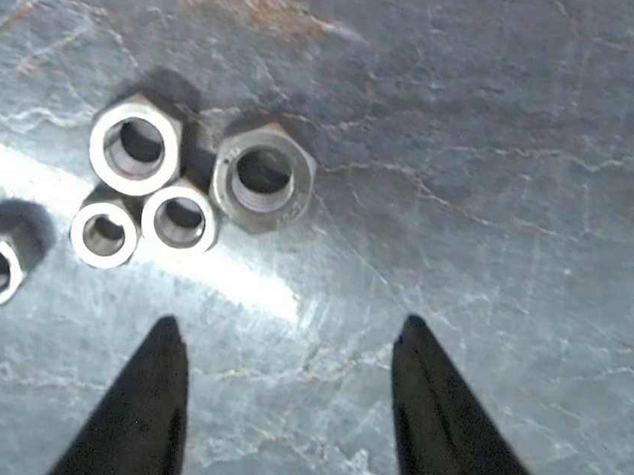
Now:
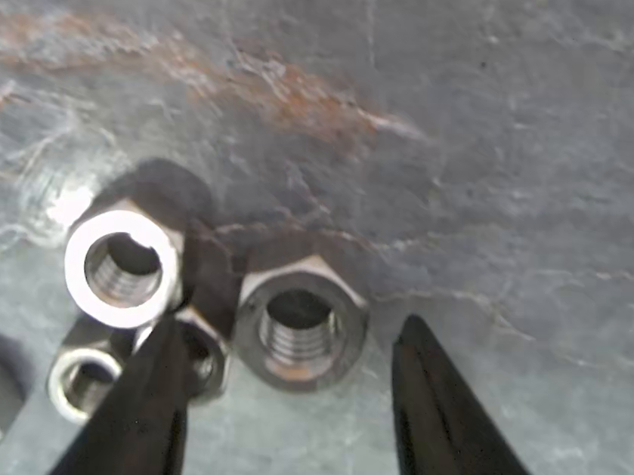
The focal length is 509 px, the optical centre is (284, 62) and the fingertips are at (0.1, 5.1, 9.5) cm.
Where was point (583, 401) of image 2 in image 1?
[487, 254]
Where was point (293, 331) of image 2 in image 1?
[261, 194]
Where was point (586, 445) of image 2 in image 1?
[490, 291]
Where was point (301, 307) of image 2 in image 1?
[266, 177]
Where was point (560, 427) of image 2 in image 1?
[470, 276]
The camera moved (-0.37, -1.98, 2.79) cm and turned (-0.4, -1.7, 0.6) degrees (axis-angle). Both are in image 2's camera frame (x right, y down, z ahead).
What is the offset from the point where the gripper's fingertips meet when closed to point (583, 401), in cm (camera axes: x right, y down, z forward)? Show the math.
In image 1: (487, 254)
Lens distortion: small
Corrected for the turn = (487, 254) rotated by (0.4, 1.7, -0.6) degrees = (506, 250)
Disparity in y = 250 - 401 = -151 px
Pixels from centre = 250 - 62 = 188 px
Depth = (focal length * move down - pixels from centre * move ahead) / disparity = (509 * (-1.98) - 188 * 2.79) / (-151) = (-1007.82 - 524.52) / (-151) = -1532.34 / (-151) = 10.1 cm
Right of the camera ~ 5.9 cm
Down from the camera ~ 6.3 cm
From the fingertips = (right, down, depth) - fingertips = (5.9, 6.3, 10.1) - (0.1, 5.1, 9.5) = (5.8, 1.2, 0.6) cm
If I closed now, would that point be between the fingertips? no
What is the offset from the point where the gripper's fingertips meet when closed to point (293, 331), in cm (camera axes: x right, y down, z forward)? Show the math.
In image 1: (261, 194)
Lens distortion: small
Corrected for the turn = (261, 194) rotated by (0.4, 1.7, -0.6) degrees = (278, 190)
Disparity in y = 190 - 331 = -141 px
Pixels from centre = 190 - 62 = 128 px
Depth = (focal length * move down - pixels from centre * move ahead) / disparity = (509 * (-1.98) - 128 * 2.79) / (-141) = (-1007.82 - 357.12) / (-141) = -1364.94 / (-141) = 9.7 cm
Right of the camera ~ 0.2 cm
Down from the camera ~ 4.8 cm
From the fingertips = (right, down, depth) - fingertips = (0.2, 4.8, 9.7) - (0.1, 5.1, 9.5) = (0.1, -0.3, 0.2) cm
If I closed now, would that point be between the fingertips? yes
